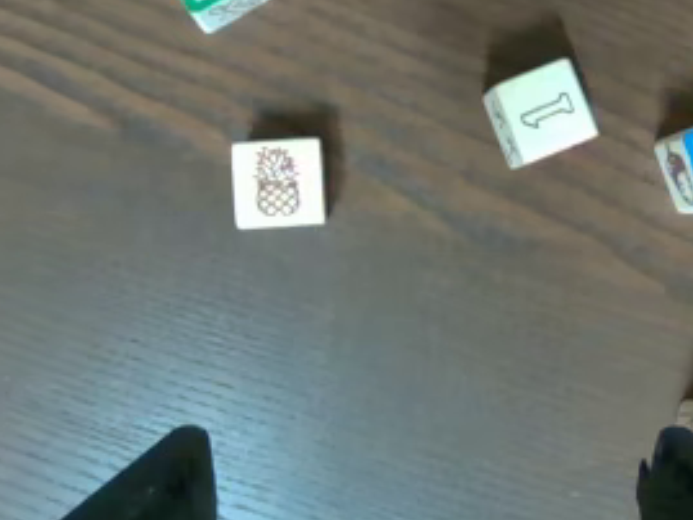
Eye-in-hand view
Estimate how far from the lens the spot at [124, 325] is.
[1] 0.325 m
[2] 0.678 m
1
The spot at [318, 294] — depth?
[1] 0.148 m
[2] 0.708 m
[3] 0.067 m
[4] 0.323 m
4
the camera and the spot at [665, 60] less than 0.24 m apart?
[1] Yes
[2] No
2
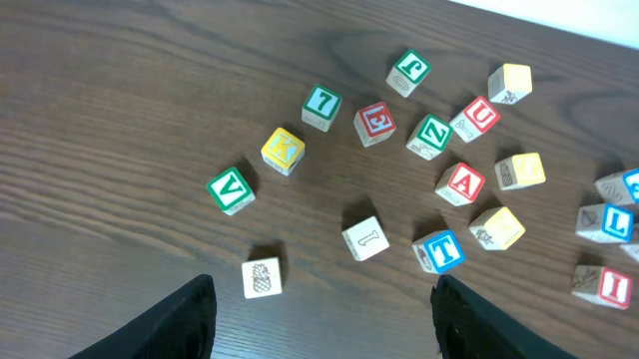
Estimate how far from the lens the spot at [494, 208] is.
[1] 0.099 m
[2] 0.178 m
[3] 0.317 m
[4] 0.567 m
3
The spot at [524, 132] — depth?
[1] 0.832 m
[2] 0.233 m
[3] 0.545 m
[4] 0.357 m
4
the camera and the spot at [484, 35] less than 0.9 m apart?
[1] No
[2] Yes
2
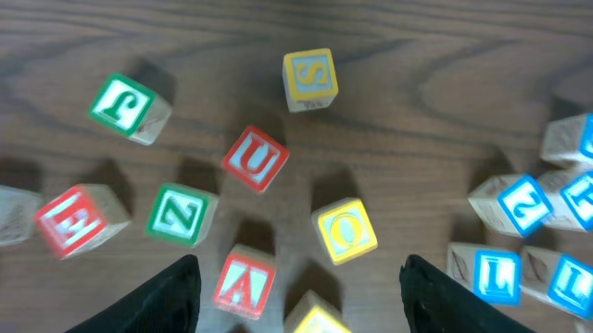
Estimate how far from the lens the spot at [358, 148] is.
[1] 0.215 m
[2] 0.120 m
1
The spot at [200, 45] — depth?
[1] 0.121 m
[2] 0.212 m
2
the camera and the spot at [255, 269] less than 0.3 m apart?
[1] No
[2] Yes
2
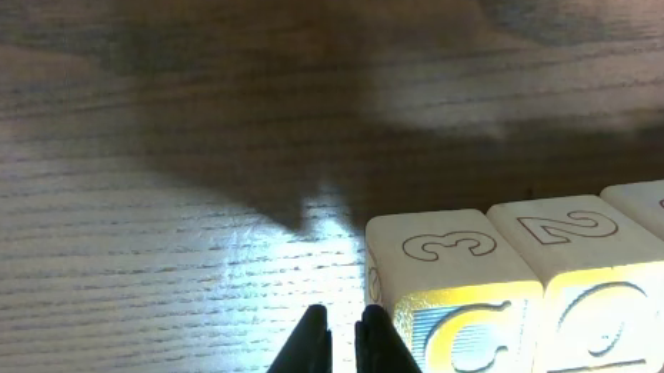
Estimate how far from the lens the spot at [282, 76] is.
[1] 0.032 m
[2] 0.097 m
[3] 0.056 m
2
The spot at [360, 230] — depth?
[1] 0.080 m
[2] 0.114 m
2
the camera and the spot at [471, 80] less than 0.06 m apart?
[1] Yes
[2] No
2
